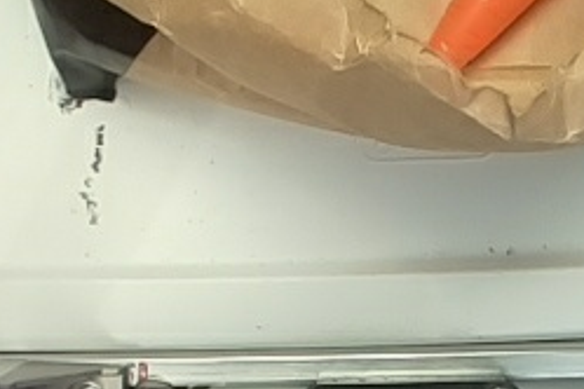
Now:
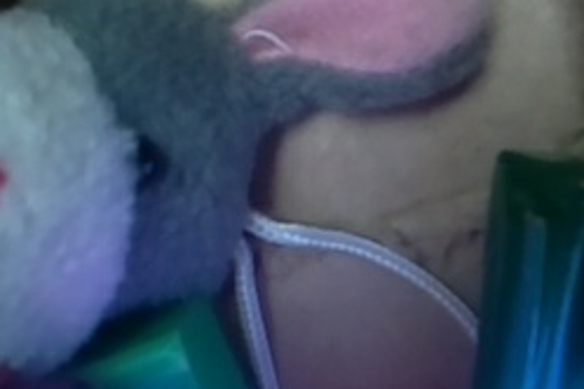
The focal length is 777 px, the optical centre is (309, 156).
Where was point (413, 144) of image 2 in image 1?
out of view
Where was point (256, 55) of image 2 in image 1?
out of view
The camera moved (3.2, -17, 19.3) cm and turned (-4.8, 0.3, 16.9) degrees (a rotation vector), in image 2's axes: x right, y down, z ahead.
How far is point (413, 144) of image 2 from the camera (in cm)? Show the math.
In image 1: out of view, so can't triangulate
Depth by eye ≈ 7.9 cm
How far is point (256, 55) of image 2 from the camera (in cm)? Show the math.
In image 1: out of view, so can't triangulate
Depth by eye ≈ 6.8 cm
